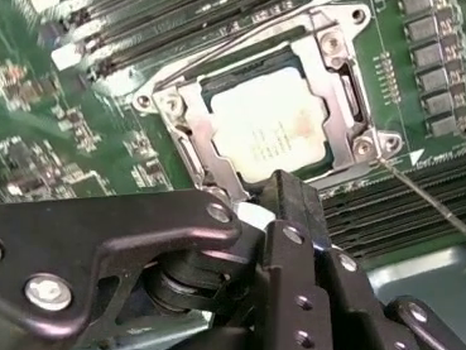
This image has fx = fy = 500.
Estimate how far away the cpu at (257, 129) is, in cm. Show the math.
Actual span ≈ 4.8 cm
Edges: (215, 145), (323, 107)
Span in pixels = √((323 - 215)² + (145 - 107)²) = 114 px
Distance = focal length × actual span / span in pixels = 500 × 4.8 / 114 = 21.1 cm
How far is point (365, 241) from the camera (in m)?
0.244
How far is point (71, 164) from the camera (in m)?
0.232
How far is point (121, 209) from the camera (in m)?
0.097
